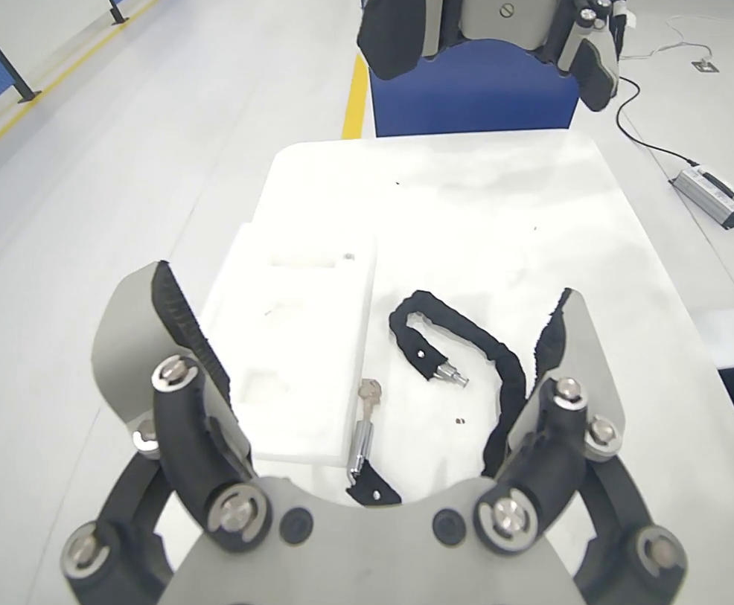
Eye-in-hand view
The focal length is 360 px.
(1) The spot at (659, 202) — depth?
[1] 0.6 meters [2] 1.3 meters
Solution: [2]
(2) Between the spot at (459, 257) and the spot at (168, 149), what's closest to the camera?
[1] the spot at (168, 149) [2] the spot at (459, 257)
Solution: [2]
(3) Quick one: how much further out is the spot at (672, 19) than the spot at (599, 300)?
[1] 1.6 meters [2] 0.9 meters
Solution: [1]
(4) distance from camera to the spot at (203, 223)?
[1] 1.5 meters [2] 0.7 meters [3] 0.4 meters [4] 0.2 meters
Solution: [1]
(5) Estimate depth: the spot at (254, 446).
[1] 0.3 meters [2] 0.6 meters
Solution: [1]
